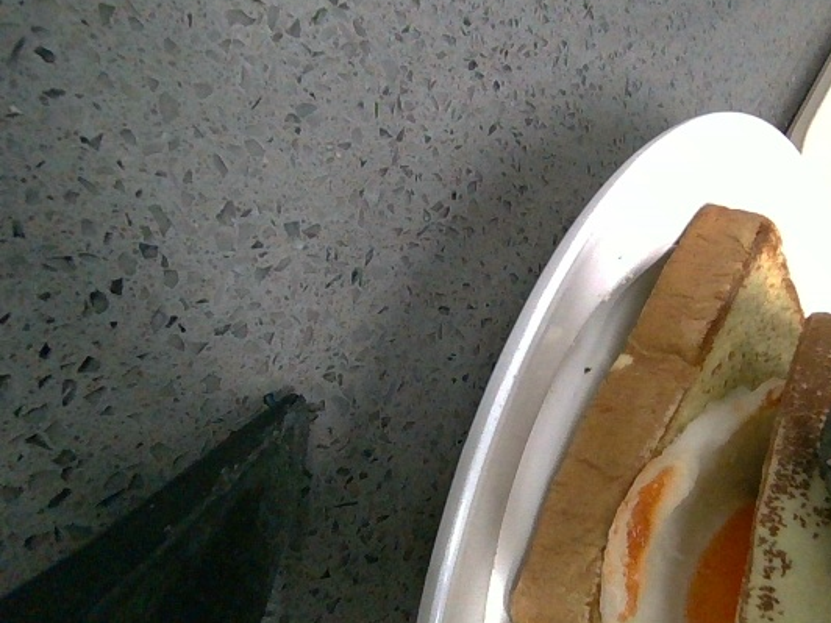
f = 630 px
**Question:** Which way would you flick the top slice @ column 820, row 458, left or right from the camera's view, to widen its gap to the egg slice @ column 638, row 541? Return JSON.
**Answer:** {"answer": "right"}

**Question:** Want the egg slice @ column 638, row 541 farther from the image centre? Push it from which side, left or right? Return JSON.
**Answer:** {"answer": "left"}

